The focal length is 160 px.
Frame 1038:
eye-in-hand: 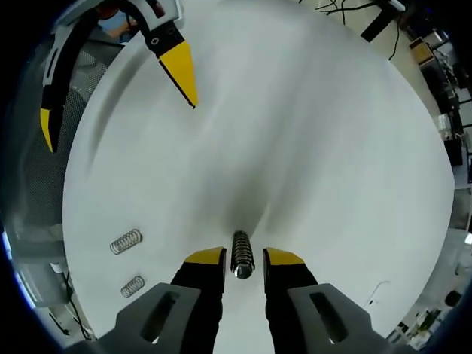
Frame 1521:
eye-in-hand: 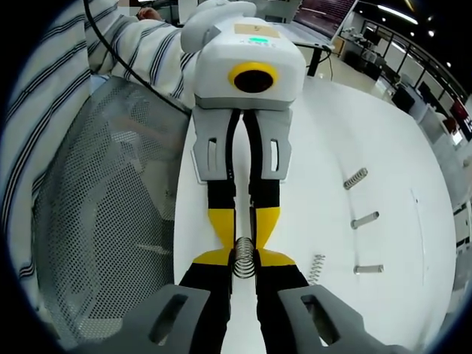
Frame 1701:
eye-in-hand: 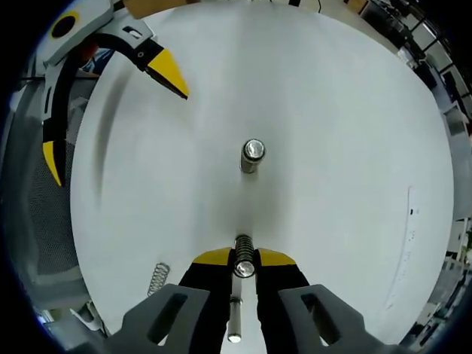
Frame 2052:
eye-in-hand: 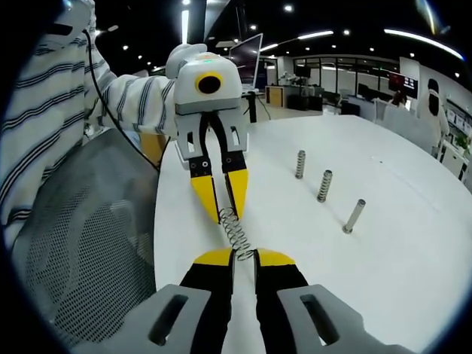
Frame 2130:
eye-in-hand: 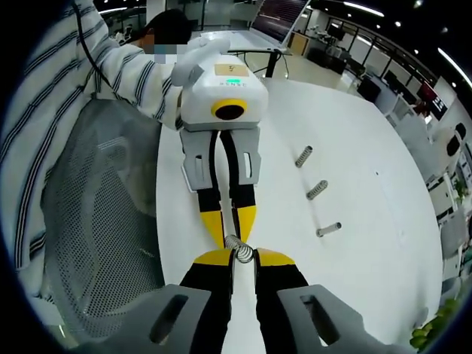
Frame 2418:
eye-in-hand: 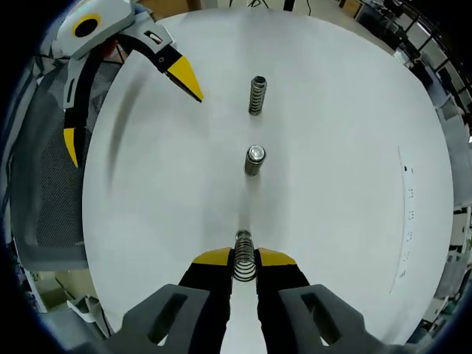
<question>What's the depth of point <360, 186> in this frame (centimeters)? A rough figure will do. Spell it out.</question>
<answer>seventeen centimetres</answer>
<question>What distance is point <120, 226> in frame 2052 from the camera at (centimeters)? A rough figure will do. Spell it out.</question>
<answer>twenty centimetres</answer>
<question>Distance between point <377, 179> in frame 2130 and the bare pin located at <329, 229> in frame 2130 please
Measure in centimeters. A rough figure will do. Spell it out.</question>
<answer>thirty-one centimetres</answer>
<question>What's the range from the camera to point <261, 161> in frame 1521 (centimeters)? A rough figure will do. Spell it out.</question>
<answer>thirteen centimetres</answer>
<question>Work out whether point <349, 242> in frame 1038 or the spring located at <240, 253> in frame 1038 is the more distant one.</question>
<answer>point <349, 242> in frame 1038</answer>
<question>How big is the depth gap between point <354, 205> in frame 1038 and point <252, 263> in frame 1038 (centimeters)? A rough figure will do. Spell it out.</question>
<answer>five centimetres</answer>
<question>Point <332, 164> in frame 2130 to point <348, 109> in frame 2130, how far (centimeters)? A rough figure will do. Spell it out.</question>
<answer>forty-one centimetres</answer>
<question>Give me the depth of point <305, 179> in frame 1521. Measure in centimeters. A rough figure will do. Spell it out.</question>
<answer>twenty-five centimetres</answer>
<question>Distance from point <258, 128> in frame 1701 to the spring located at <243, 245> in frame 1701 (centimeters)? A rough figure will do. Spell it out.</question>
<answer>eleven centimetres</answer>
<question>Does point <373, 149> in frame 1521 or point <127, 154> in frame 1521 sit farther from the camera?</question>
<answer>point <373, 149> in frame 1521</answer>
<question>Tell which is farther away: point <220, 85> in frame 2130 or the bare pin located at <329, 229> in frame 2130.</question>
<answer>the bare pin located at <329, 229> in frame 2130</answer>
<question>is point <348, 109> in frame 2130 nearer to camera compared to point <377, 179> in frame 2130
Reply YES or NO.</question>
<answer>NO</answer>
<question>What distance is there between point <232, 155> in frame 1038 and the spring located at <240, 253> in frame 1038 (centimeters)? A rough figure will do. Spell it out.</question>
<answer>eight centimetres</answer>
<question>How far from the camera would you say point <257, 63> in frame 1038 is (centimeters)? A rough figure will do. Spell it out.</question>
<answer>fourteen centimetres</answer>
